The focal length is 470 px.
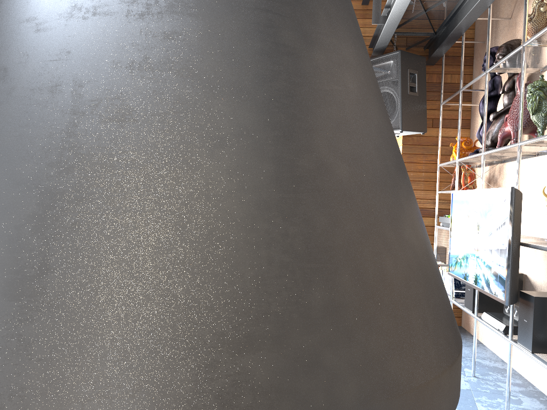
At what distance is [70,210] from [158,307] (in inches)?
6.1

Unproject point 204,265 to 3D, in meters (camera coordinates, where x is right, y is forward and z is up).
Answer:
(-0.08, 0.55, -0.07)

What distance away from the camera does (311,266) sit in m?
0.60

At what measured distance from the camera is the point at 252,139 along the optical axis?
619 mm

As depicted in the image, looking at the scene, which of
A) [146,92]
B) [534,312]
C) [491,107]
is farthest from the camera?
[491,107]

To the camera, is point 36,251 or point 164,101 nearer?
point 36,251

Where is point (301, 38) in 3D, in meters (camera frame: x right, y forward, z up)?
(0.04, 0.72, 0.25)

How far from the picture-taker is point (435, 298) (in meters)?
0.76

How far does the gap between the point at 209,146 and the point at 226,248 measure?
5.3 inches

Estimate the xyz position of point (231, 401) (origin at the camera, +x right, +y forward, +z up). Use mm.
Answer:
(-45, 507, -212)

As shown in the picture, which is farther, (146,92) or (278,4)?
(278,4)

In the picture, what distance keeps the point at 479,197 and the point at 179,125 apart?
2.80 m

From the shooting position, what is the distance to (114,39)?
630 mm

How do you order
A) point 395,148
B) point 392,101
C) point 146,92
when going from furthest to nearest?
point 392,101 → point 395,148 → point 146,92

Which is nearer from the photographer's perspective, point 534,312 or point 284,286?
point 284,286

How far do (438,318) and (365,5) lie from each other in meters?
4.58

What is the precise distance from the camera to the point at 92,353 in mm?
500

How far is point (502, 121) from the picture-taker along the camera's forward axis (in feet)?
11.1

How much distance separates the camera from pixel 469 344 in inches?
161

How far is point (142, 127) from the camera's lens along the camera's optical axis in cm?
59

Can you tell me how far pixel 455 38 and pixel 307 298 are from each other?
393cm

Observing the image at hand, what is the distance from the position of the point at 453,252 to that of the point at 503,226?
3.02ft

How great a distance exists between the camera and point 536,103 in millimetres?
2530
